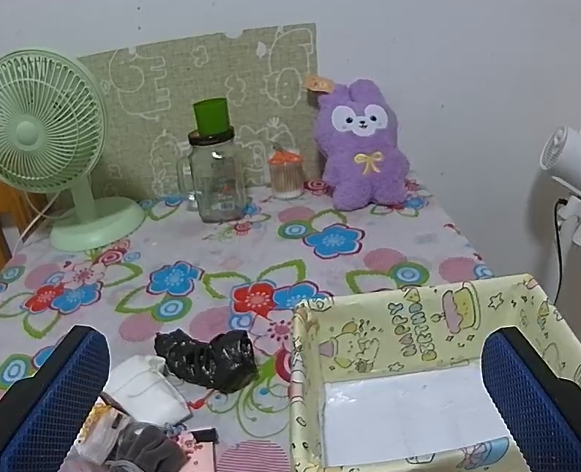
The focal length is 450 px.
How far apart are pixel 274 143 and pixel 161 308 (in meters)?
0.398

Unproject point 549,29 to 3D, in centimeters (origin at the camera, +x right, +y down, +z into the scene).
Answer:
(50.8, -39.4, 70.9)

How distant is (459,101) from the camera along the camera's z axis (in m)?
0.775

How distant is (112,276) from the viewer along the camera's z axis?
1.930ft

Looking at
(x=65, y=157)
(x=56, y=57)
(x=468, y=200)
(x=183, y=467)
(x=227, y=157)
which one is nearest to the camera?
(x=183, y=467)

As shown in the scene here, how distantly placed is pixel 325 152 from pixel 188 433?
49.7 cm

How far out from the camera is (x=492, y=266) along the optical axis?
3.124ft

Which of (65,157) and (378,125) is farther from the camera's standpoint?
(378,125)

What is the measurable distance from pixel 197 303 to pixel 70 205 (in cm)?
47.3

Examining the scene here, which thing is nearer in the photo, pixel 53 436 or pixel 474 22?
pixel 53 436

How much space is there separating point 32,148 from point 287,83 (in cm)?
43.4

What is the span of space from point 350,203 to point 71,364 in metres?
0.620

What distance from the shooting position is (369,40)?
0.719m

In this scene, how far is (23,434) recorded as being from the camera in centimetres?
6.9

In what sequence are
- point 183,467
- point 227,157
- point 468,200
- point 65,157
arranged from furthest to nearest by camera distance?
point 468,200, point 227,157, point 65,157, point 183,467

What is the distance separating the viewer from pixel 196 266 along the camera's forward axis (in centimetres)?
59.7

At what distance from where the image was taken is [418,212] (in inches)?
26.27

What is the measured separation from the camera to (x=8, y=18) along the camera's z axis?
64.7 centimetres

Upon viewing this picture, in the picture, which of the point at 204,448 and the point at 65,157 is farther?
the point at 65,157

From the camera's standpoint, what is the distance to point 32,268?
0.624 meters

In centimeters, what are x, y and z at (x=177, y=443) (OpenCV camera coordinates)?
(-8.5, 15.8, 30.8)

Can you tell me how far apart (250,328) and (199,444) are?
16.1 cm

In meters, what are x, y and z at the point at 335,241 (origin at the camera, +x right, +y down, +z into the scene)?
(0.062, 0.008, 0.617)
